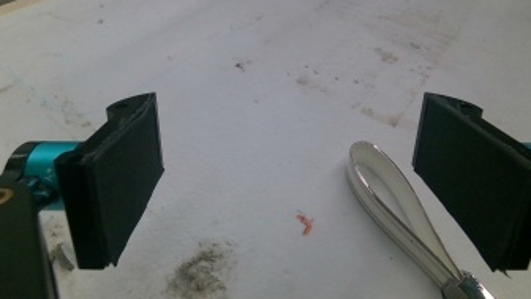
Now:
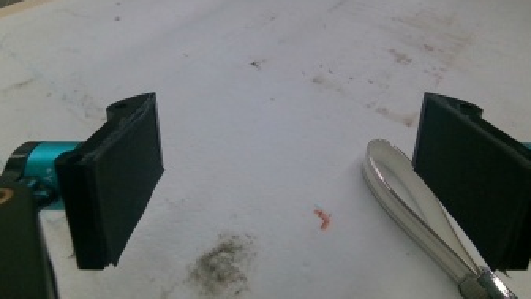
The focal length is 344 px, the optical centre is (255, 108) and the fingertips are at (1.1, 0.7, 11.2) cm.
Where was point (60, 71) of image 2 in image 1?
[41, 77]
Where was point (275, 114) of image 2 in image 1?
[259, 117]
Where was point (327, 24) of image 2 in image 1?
[314, 23]
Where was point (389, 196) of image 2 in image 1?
[372, 200]
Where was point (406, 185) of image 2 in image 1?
[391, 188]
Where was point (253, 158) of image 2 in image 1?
[236, 163]
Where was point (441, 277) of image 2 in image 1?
[424, 282]
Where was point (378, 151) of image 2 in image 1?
[362, 153]
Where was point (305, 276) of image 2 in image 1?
[286, 283]
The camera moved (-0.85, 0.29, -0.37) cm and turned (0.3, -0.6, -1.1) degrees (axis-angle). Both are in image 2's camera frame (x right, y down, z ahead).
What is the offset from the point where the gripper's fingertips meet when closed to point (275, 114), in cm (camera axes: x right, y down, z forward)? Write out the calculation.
Same point in image 1: (259, 117)
Lens distortion: small
Corrected for the turn = (259, 117) rotated by (-0.3, 0.6, 1.1) degrees = (262, 119)
Shift in x = 262 - 275 = -13 px
Pixels from centre = 262 - 255 = 7 px
Depth = (focal length * move right - pixels from centre * move ahead) / shift = (344 * (-0.85) - 7 * (-0.37)) / (-13) = (-292.4 - (-2.59)) / (-13) = -289.81 / (-13) = 22.3 cm
Right of the camera = (x - centre x) * depth / focal length = (275 - 255) * 22.3 / 344 = 1.3 cm
Down from the camera = (y - centre y) * depth / focal length = (114 - 108) * 22.3 / 344 = 0.4 cm
From the fingertips = (right, down, depth) - fingertips = (1.3, 0.4, 22.3) - (1.1, 0.7, 11.2) = (0.2, -0.3, 11.1) cm
Between the fingers? no
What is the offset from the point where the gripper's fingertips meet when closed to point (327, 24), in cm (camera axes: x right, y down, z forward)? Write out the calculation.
Same point in image 1: (314, 23)
Lens distortion: small
Corrected for the turn = (314, 23) rotated by (-0.3, 0.6, 1.1) degrees = (319, 26)
Shift in x = 319 - 327 = -8 px, too small to triangulate
Estimated depth ≈ 31.7 cm
Right of the camera = (x - centre x) * depth / focal length = (327 - 255) * 31.7 / 344 = 6.6 cm
Down from the camera = (y - centre y) * depth / focal length = (24 - 108) * 31.7 / 344 = -7.7 cm
From the fingertips = (right, down, depth) - fingertips = (6.6, -7.7, 31.7) - (1.1, 0.7, 11.2) = (5.5, -8.4, 20.5) cm
Between the fingers? no
